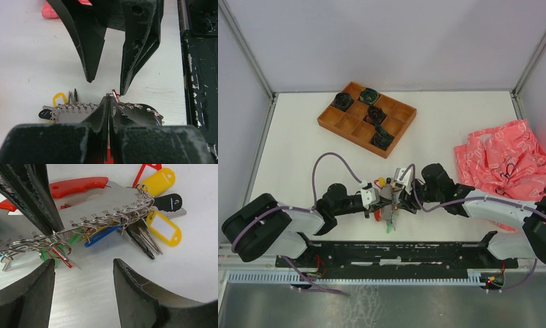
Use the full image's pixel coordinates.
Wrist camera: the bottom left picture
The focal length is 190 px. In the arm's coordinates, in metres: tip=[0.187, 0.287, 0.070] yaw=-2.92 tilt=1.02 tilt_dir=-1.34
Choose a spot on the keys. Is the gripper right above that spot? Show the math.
Keys: at (158, 205)
Going straight down, the gripper lands at: (85, 262)
Gap right in the image: about 0.078 m
Gap up in the image: about 0.060 m
Image right, in the arm's axes = (cos(yaw), sin(yaw)) = (cos(-2.92), sin(-2.92)) = (-0.976, -0.220)
Image up, in the arm's axes = (-sin(yaw), cos(yaw)) = (0.220, -0.976)
Move = gap right * image right + gap up * image up = 0.078 * (-0.976, -0.220) + 0.060 * (0.220, -0.976) = (-0.063, -0.076) m
Goal = tip + move = (0.187, 0.287) + (-0.063, -0.076) = (0.124, 0.211) m
Length of the move = sqrt((-0.063)^2 + (-0.076)^2) = 0.099 m
Lined up (within 0.02 m)? 0.099 >= 0.02, so no
